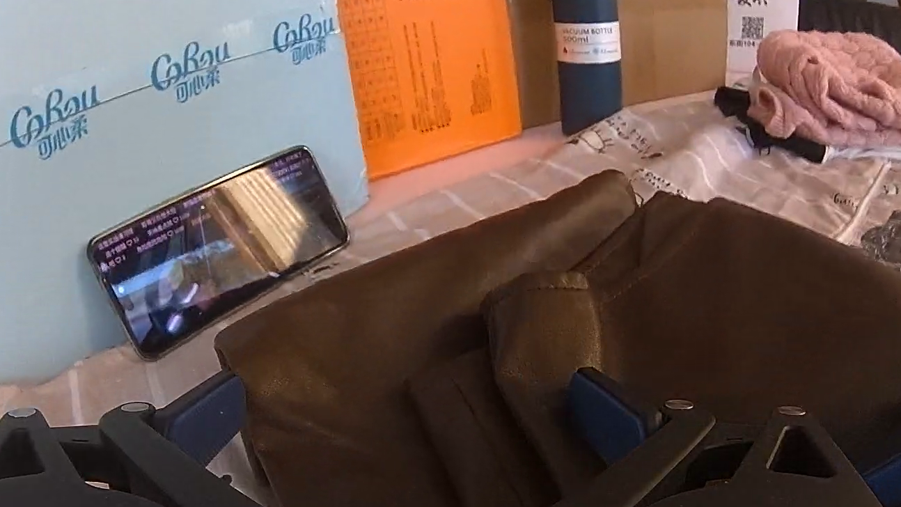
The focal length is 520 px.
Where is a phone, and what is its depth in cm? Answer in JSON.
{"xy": [176, 268], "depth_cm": 26.2}
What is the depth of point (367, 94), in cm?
41.6
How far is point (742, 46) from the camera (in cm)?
68.5
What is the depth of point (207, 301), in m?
0.270
